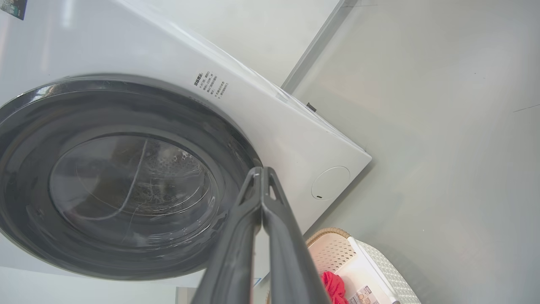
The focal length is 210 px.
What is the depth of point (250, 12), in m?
0.817
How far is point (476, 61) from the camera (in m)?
0.459
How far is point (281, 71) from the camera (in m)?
0.992
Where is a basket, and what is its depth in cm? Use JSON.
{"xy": [344, 256], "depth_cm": 47.6}
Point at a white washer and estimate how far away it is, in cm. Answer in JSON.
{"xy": [141, 118], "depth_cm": 33.5}
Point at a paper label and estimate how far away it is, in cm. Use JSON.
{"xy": [209, 82], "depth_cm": 34.8}
